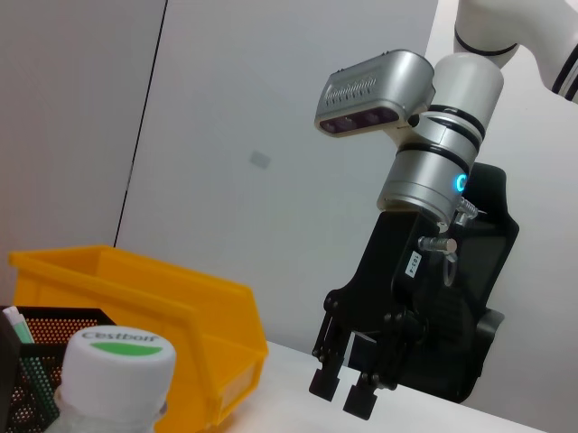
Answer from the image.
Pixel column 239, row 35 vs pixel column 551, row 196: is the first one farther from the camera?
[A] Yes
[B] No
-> [B]
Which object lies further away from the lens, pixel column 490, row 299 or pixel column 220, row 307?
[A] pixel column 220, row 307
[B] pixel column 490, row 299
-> [B]
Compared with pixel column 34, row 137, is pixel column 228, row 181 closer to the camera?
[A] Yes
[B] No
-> [B]
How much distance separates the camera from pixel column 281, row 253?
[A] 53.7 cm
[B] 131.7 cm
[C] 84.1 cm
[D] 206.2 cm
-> [C]
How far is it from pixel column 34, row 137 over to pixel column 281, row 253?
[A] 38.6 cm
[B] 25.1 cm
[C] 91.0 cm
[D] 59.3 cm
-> [A]
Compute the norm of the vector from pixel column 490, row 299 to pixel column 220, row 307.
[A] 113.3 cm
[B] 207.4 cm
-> [B]
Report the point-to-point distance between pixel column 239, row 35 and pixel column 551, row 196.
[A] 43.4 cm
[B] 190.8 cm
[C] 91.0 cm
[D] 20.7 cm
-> [B]
